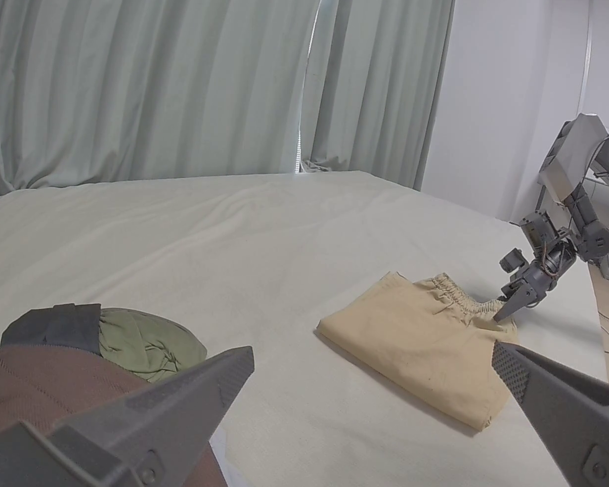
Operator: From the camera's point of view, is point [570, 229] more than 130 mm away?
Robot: yes
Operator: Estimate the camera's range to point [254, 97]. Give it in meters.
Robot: Close to 1.146 m.
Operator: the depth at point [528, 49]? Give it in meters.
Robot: The depth is 1.139 m.
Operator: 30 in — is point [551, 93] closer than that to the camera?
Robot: no
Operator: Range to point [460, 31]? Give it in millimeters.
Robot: It's 1486 mm away.
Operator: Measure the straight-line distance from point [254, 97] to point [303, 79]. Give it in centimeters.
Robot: Estimated: 28.9 cm.
